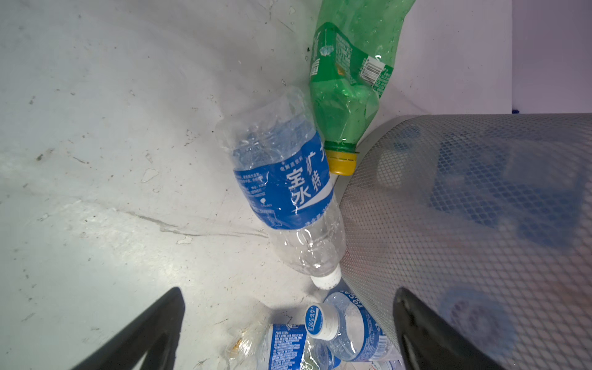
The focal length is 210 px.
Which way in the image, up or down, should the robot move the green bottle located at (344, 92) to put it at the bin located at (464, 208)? down
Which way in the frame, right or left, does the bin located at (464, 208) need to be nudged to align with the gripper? left
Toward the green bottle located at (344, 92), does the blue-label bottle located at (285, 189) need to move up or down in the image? up
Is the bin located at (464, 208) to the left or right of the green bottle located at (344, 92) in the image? right
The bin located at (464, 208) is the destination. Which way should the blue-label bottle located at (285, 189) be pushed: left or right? right
